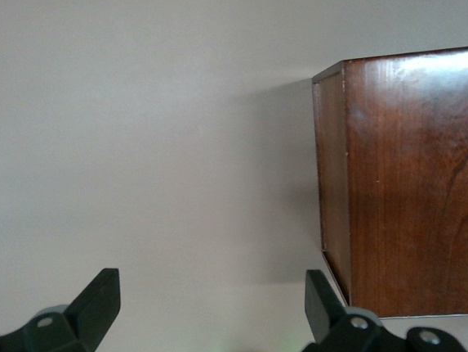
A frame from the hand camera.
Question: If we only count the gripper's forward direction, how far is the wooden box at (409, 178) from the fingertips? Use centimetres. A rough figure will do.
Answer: The fingertips would draw level with the wooden box at (409, 178) after a forward move of 23 cm.

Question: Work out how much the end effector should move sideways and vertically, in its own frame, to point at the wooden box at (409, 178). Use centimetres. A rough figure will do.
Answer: The sideways and vertical offset from the gripper's axis to the wooden box at (409, 178) is 23 cm to the right and 3 cm up.

